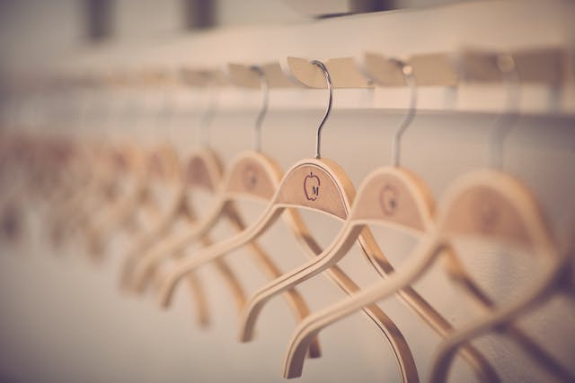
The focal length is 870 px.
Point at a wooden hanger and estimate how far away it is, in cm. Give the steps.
Pixel: (252, 187)
Edge pixels: (262, 82), (311, 354)
Size in pixels = √((311 - 262)² + (354 - 82)²) = 276 px
True size ≈ 28.3 cm
Depth = focal length × true size / size in pixels = 870 × 28.3 / 276 = 89.2 cm
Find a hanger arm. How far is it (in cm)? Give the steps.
Pixel: (356, 304)
Edge pixels: (284, 360), (435, 247)
Size in pixels = √((435 - 284)² + (360 - 247)²) = 189 px
True size ≈ 16.0 cm
Depth = focal length × true size / size in pixels = 870 × 16.0 / 189 = 73.7 cm
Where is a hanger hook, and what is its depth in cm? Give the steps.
Pixel: (509, 112)
Edge pixels: (496, 168), (512, 56)
Size in pixels = √((512 - 496)² + (168 - 56)²) = 113 px
True size ≈ 9.7 cm
Depth = focal length × true size / size in pixels = 870 × 9.7 / 113 = 74.7 cm
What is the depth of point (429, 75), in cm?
80.9
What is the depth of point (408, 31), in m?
0.880
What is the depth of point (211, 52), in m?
1.124
